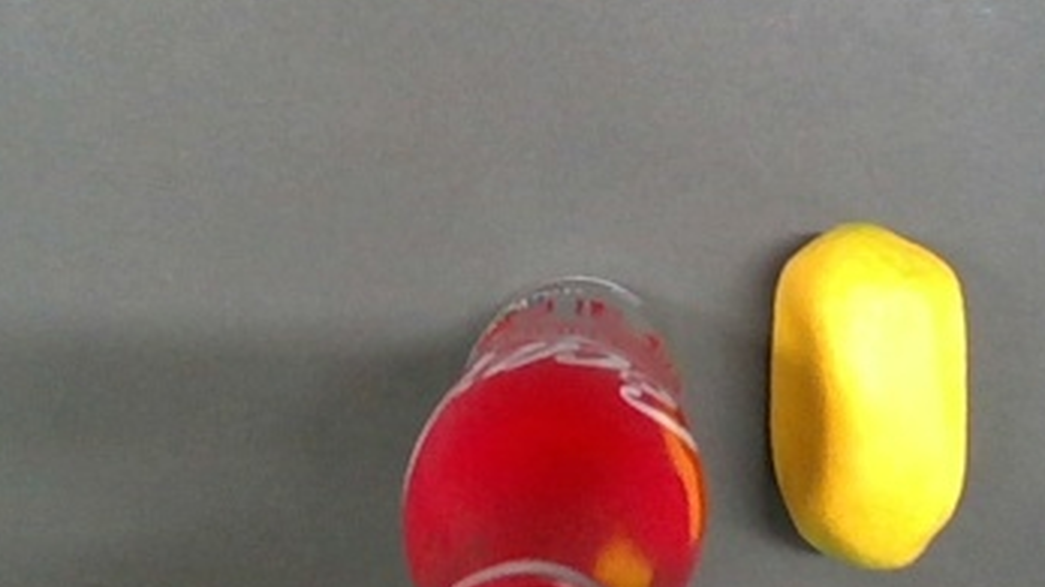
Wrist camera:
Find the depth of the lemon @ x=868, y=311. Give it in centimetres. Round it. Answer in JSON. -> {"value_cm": 26}
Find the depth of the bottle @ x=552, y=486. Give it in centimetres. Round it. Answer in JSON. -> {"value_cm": 17}
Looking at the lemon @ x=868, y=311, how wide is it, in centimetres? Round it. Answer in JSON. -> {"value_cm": 5}
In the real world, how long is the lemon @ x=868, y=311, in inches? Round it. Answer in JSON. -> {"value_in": 3}
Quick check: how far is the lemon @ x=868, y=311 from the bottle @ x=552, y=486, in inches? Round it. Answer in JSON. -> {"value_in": 5}
